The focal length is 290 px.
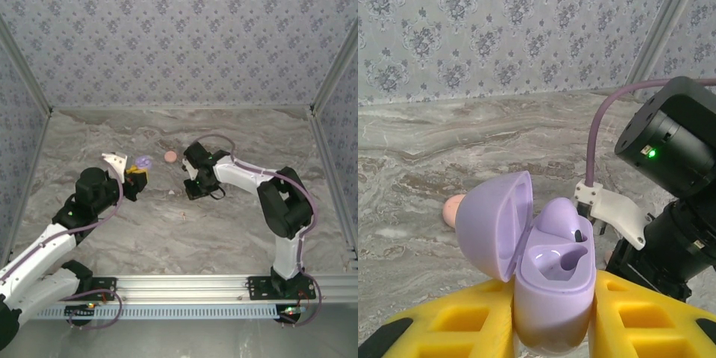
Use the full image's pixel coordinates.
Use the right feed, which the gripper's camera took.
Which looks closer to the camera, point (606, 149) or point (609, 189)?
point (609, 189)

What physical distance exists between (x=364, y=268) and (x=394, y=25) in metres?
0.372

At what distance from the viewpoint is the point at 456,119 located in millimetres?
535

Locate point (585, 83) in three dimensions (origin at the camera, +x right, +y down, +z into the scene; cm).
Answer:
(12.9, -25.7, 78.1)

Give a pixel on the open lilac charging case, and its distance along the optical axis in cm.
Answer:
(548, 288), 6.6 cm

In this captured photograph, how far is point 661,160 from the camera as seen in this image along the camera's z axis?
0.196 metres

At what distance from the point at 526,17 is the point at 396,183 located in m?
0.399

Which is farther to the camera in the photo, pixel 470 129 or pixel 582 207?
pixel 470 129

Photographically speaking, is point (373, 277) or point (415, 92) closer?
point (373, 277)

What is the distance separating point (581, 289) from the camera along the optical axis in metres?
0.067

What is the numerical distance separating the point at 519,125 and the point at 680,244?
407mm

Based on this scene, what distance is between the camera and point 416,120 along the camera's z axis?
504mm

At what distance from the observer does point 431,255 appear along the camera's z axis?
338 mm

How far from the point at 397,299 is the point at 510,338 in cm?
27.9

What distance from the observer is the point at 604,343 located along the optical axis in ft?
0.189

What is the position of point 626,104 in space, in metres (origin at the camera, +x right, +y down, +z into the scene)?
(0.236, -0.195, 0.758)

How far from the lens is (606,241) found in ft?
1.357

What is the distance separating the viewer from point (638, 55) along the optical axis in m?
0.819
